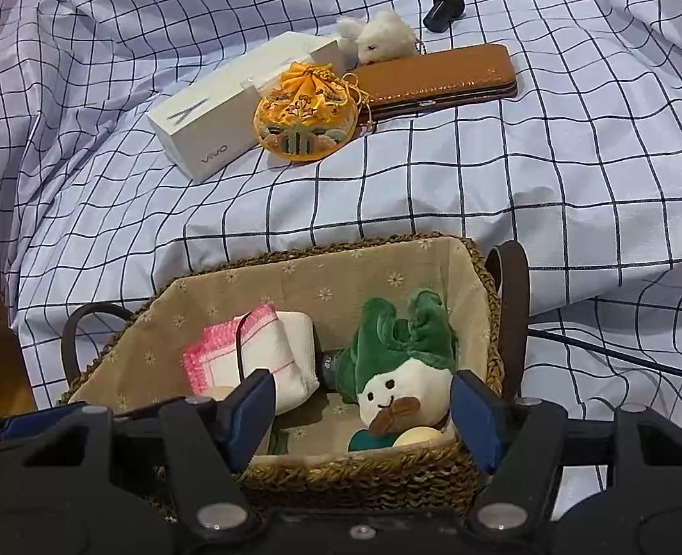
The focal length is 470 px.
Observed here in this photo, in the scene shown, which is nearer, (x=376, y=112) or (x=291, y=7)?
(x=376, y=112)

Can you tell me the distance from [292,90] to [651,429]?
1.140ft

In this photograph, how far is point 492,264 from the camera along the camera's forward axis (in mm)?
247

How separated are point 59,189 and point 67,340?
317 mm

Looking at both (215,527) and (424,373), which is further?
(424,373)

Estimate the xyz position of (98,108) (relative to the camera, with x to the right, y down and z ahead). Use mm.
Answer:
(-325, -220, 553)

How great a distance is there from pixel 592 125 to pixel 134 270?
37.0cm

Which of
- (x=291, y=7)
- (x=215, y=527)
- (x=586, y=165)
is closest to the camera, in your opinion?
(x=215, y=527)

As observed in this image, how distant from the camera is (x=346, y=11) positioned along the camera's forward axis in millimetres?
558

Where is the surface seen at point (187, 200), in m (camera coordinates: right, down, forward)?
(-0.132, -0.065, 0.396)

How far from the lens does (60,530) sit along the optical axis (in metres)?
0.048

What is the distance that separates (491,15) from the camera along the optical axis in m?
0.468

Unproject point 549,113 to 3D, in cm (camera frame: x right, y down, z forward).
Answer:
(15.2, -12.0, 31.5)

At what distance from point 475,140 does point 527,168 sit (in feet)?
0.152

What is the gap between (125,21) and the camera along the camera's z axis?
22.08 inches

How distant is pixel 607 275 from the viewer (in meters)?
0.267

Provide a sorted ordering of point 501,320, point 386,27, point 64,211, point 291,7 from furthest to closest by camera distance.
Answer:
point 291,7 → point 64,211 → point 386,27 → point 501,320

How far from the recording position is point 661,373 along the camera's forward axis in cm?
27.9

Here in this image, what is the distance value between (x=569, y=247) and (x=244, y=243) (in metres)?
0.223

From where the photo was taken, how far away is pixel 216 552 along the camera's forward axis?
0.167 feet

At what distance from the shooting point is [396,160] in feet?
1.089

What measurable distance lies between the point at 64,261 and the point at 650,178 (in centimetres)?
49.8
